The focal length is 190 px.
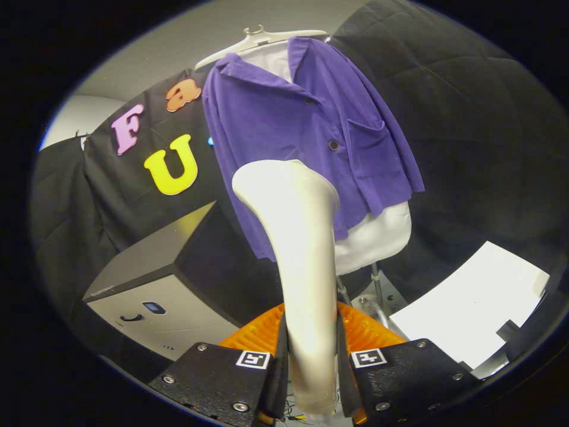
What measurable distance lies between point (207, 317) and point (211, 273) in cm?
9.2

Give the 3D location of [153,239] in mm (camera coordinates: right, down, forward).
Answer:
(-365, 77, 444)

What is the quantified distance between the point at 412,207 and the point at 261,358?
3.441 ft

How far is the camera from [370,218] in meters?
0.400

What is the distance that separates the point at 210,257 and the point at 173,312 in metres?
0.145

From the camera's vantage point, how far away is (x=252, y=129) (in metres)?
0.366

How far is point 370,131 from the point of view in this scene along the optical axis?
333 mm

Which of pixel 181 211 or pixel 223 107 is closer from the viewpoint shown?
pixel 223 107

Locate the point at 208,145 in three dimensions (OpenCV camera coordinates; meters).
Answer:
(-0.406, -0.408, 0.913)

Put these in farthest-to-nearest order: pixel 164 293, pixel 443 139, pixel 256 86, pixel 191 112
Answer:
1. pixel 191 112
2. pixel 443 139
3. pixel 256 86
4. pixel 164 293

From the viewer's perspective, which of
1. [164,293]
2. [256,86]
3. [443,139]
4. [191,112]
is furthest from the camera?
[191,112]

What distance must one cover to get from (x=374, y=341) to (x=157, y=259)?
0.328m

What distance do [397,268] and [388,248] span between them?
0.914 meters

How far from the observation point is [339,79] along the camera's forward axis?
309 millimetres

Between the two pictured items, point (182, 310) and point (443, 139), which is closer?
point (182, 310)

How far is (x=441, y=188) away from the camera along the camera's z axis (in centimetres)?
63.3

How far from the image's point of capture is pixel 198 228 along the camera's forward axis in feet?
1.130

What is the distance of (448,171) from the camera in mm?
556

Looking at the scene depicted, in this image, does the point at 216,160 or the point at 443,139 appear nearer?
the point at 443,139

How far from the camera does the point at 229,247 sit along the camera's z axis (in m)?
0.453

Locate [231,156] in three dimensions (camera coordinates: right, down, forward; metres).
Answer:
(-0.115, -0.137, 0.388)

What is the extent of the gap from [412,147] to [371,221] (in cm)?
59.3

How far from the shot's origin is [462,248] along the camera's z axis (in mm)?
603
